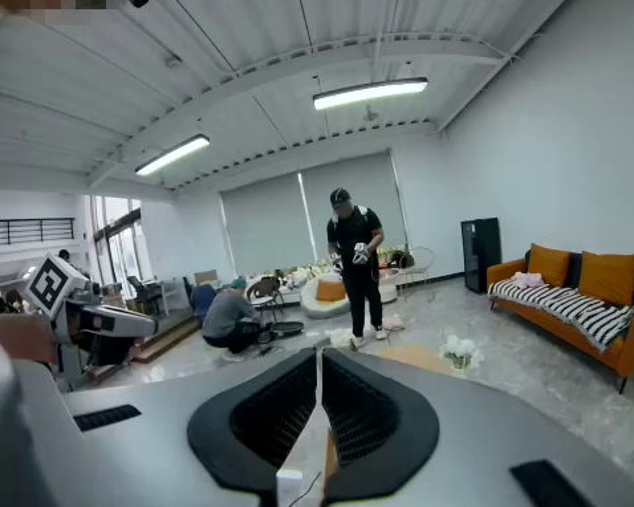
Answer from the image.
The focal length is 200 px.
Checking: how far is the point at <186, 280> from my camera right now?
[A] 242 centimetres [B] 386 centimetres
Answer:
[B]
How far does the point at <293, 147> lie from the point of view of this shot?
[A] 91 centimetres [B] 335 centimetres [C] 175 centimetres [D] 47 centimetres
Answer:
[B]
How far would I have to move to get from the point at <216, 244> to the point at <255, 227> in a straight line?
[A] 88 centimetres [B] 190 centimetres
Answer:
[A]
Checking: how far is the point at <216, 244> from my camera right now?
[A] 383 centimetres [B] 182 centimetres
Answer:
[A]
What's the depth of the point at <364, 159> in this frame?
[A] 216 centimetres [B] 352 centimetres [C] 931 centimetres [D] 572 centimetres
Answer:
[B]
distance from the point at <389, 223> to the point at <364, 159>?
[A] 130 centimetres [B] 70 centimetres
Answer:
[A]
In this picture, how far from the camera is the point at <255, 227>?
[A] 195 centimetres [B] 388 centimetres [C] 49 centimetres [D] 98 centimetres
Answer:
[B]
the camera and the point at <389, 223> more than 200 centimetres apart?
[A] No [B] Yes
Answer:
[B]
